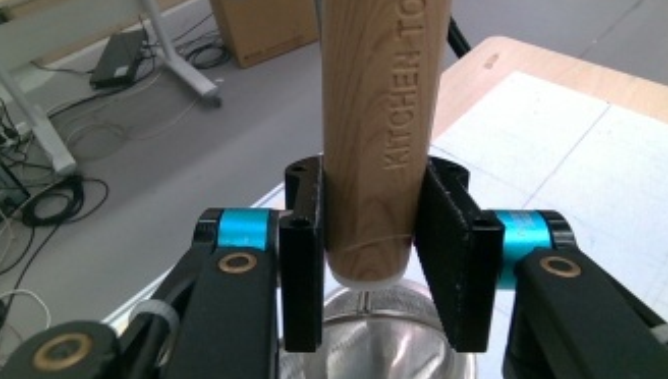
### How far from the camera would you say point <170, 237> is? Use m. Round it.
1.3

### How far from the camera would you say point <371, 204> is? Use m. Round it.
0.1

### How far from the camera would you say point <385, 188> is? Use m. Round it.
0.1

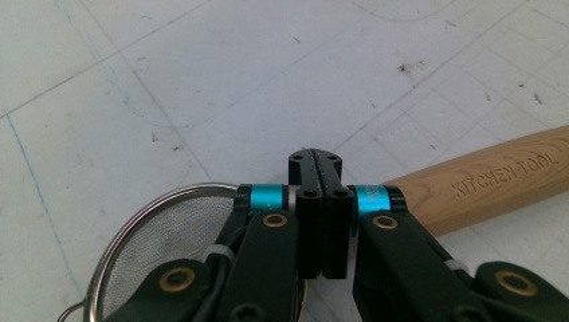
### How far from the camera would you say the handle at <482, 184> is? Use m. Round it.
0.1

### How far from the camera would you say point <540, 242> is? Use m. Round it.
0.1

